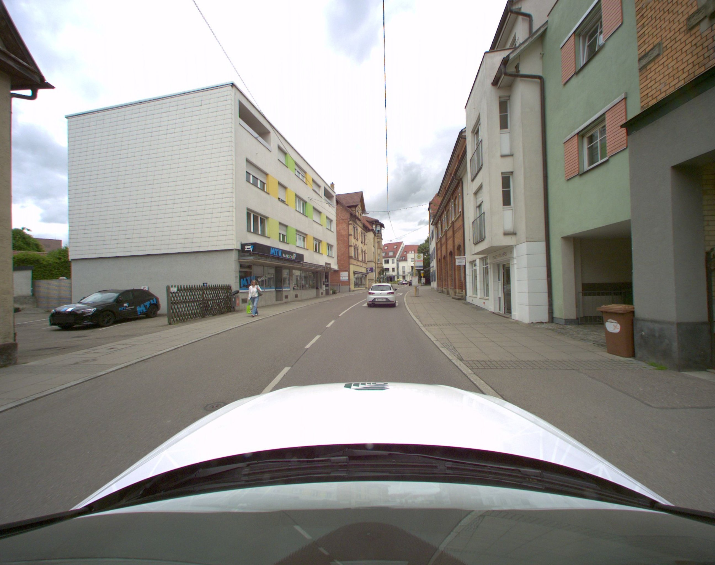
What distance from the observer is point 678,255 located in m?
4.20

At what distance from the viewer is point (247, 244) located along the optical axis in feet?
50.3

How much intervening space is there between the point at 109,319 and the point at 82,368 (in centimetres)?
897

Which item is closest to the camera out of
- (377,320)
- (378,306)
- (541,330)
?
(541,330)

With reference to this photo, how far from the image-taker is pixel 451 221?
838 inches

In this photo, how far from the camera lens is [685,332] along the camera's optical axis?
413cm

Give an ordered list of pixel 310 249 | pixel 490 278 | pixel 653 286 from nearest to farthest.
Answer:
1. pixel 653 286
2. pixel 490 278
3. pixel 310 249

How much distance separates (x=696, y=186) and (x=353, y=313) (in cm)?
1099

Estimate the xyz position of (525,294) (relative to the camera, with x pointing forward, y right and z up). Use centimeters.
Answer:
(886, 541, -45)

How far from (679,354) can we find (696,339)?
1.28 ft

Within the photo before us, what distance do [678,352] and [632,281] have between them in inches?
48.7

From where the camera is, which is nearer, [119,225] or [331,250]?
[119,225]

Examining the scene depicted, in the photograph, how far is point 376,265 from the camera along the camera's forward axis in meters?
59.9

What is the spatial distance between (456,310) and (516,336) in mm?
5942

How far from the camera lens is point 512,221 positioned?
9.65m

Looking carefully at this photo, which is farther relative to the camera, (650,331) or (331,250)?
(331,250)

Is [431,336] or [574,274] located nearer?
[431,336]

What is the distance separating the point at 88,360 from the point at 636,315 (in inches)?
420

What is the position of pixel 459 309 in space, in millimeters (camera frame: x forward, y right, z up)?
(13066, 4747, -1396)

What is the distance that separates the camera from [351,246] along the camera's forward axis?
131ft

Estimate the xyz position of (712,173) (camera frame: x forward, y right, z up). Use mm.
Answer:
(4482, 5861, 1770)

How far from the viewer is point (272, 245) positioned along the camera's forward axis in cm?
1881

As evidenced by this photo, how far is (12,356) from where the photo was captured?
17.1 ft
